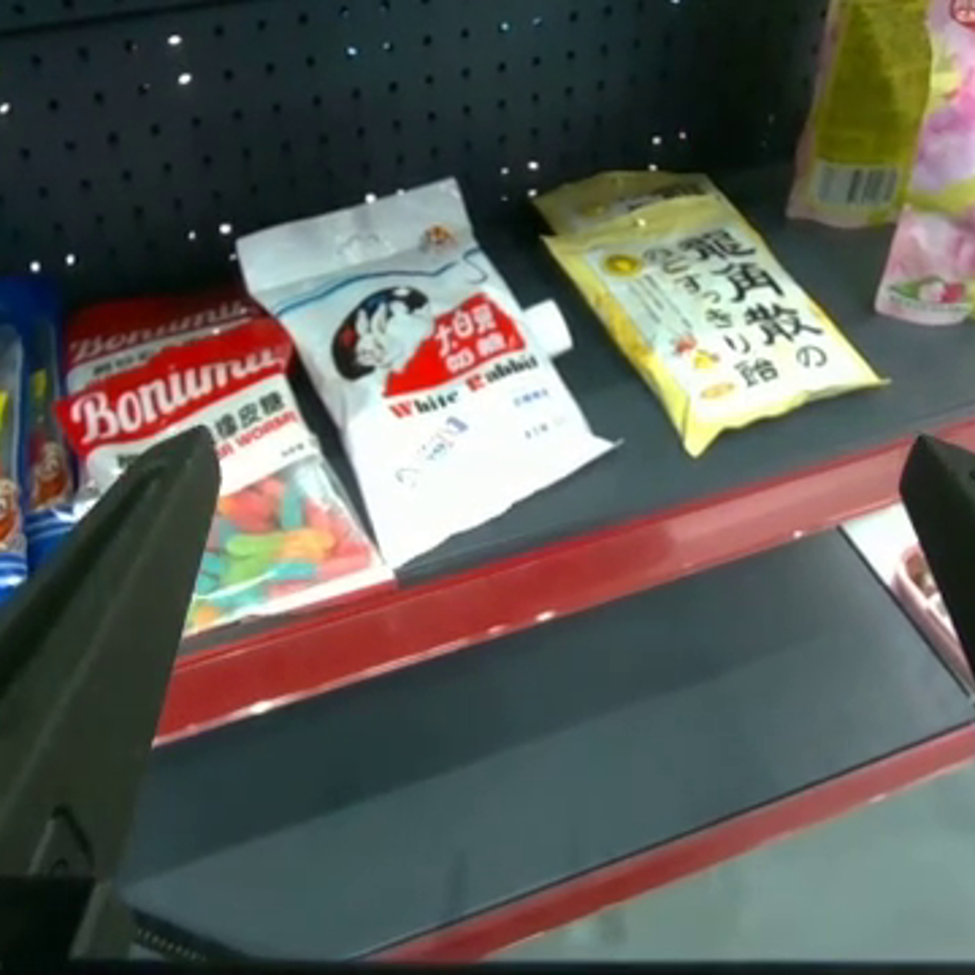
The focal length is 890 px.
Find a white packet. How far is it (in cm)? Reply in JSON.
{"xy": [372, 274], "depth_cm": 51.5}
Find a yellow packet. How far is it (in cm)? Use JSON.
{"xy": [727, 337], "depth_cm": 51.3}
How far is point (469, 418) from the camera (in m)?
0.466
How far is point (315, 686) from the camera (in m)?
0.437
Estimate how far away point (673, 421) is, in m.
0.500
